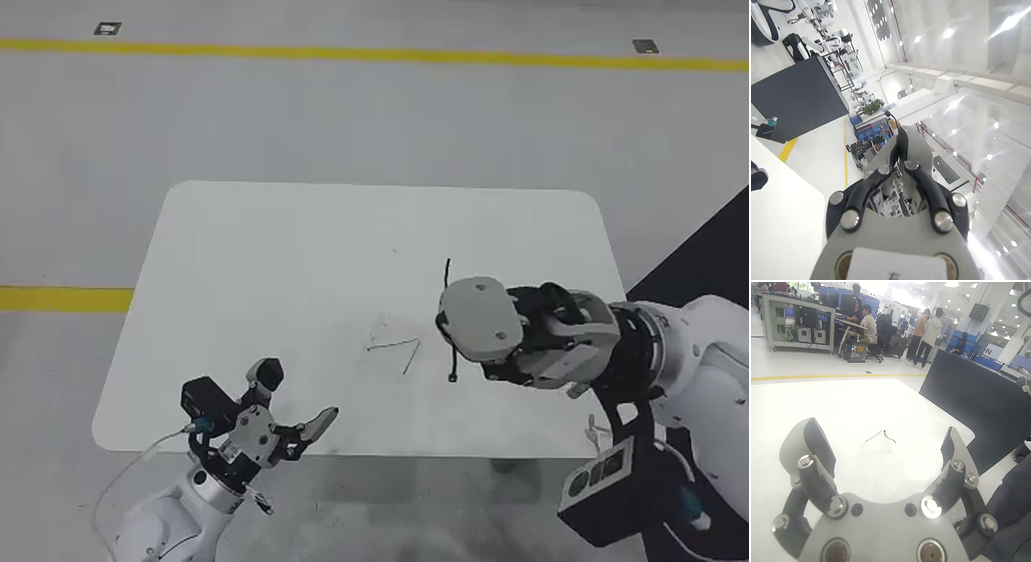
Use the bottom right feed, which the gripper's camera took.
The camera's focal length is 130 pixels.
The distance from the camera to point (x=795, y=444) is 3.1in.
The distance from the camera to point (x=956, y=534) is 2.0in.
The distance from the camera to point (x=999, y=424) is 29.5in.
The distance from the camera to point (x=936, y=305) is 219.2in.
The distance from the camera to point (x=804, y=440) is 3.2in.
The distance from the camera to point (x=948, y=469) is 3.0in.
